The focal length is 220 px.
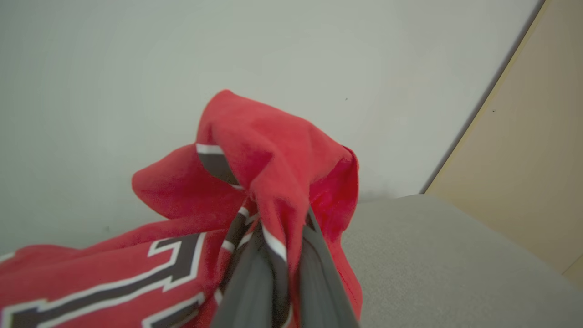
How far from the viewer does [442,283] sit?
28.8 centimetres

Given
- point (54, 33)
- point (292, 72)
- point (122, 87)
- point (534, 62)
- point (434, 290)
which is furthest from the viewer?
point (534, 62)

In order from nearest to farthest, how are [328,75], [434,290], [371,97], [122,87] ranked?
1. [122,87]
2. [434,290]
3. [328,75]
4. [371,97]

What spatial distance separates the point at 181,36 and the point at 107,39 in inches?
2.88

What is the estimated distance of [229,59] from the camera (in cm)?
28.6

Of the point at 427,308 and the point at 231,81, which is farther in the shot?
the point at 231,81

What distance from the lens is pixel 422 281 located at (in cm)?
28.4

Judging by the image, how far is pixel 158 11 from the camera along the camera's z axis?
0.739ft

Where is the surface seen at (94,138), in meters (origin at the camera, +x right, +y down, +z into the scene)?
(-0.233, -0.050, 0.254)

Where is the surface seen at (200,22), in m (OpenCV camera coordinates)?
(-0.105, -0.183, 0.249)

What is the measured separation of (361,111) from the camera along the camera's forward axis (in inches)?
19.01

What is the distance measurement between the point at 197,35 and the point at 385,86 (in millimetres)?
399

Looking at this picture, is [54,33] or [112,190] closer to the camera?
[54,33]

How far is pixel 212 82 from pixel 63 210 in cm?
25.6

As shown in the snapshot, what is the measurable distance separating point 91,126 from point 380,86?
0.501 meters

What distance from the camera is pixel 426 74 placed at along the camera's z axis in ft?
1.804

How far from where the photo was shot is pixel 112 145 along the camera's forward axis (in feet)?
0.880

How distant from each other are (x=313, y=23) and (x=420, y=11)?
0.891ft

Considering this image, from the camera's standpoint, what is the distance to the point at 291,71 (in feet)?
1.114

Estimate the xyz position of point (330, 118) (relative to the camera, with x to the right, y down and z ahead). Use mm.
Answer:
(76, -122, 432)

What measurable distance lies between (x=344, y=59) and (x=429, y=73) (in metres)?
0.317

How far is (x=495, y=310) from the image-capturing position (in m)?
0.266
